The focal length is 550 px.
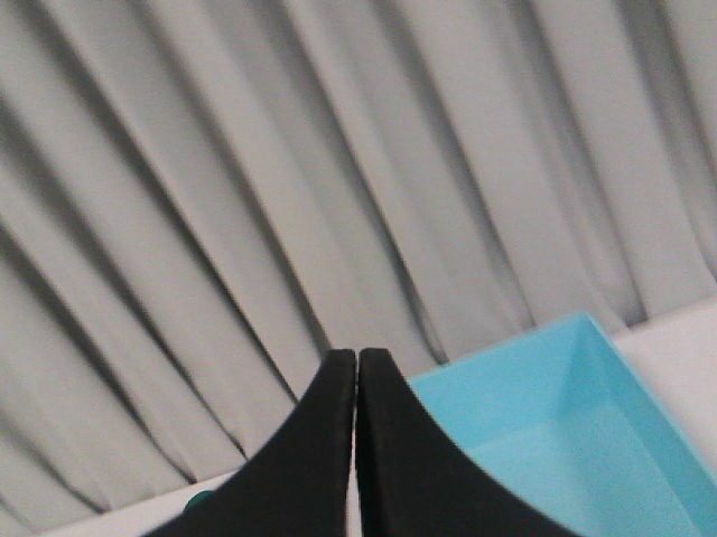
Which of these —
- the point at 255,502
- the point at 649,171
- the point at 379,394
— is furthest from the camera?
the point at 649,171

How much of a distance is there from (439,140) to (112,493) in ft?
2.30

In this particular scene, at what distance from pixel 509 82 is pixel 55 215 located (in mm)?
548

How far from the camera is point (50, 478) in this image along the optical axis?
0.83 metres

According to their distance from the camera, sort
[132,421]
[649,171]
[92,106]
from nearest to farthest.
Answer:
1. [649,171]
2. [92,106]
3. [132,421]

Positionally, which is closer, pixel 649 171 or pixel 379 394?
pixel 379 394

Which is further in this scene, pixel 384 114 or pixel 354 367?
pixel 384 114

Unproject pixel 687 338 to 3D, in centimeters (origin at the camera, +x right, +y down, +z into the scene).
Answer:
(35.9, 9.0, 60.1)

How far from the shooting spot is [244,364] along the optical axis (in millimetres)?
714

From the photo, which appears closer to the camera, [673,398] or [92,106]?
[673,398]

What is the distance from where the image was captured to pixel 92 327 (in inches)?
27.76

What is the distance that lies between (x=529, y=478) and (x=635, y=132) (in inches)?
14.23

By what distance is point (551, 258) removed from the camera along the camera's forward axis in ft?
2.08

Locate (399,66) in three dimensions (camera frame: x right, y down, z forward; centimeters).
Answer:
(4.7, -20.1, 58.7)

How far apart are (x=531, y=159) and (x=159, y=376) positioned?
0.54 m

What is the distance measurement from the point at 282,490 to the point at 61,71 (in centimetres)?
66.8

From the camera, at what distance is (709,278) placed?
0.63m

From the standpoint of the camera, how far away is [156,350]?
2.402 feet

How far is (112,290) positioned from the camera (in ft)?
2.32

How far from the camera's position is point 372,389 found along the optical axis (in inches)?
3.68

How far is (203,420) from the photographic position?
76.3cm

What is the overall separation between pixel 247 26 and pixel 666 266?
1.736 ft

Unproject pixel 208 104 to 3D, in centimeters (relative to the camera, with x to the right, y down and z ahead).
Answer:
(-15.9, -16.4, 60.3)
